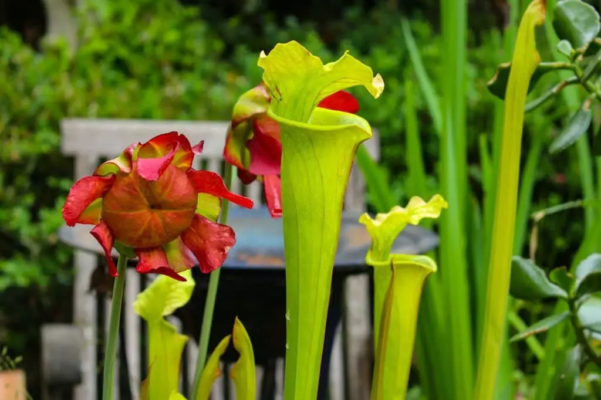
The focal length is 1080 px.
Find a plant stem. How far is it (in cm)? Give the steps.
Location: (209, 298)
Edges: (195, 397), (229, 165)
Span in pixels = √((229 − 195)² + (397 − 165)²) = 234 px
Real span ≈ 12.6 cm
Distance = focal length × real span / span in pixels = 1080 × 12.6 / 234 = 58.2 cm
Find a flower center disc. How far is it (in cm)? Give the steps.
Location: (149, 208)
Edges: (104, 220), (196, 195)
Span in pixels = √((196 − 104)² + (220 − 195)²) = 95 px
Real span ≈ 4.3 cm
Distance = focal length × real span / span in pixels = 1080 × 4.3 / 95 = 48.9 cm
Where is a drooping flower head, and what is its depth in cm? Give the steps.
Location: (156, 207)
Edges: (75, 184), (232, 229)
Span in pixels = √((232 − 75)² + (229 − 184)²) = 163 px
Real span ≈ 7.3 cm
Distance = focal length × real span / span in pixels = 1080 × 7.3 / 163 = 48.4 cm
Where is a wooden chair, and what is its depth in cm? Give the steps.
Location: (92, 308)
Edges: (63, 152), (368, 369)
Span in pixels = √((368 − 63)² + (369 − 152)²) = 374 px
Real span ≈ 53.3 cm
Distance = focal length × real span / span in pixels = 1080 × 53.3 / 374 = 153.9 cm
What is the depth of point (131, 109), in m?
1.819
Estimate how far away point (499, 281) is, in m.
0.516
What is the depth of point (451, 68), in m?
0.922
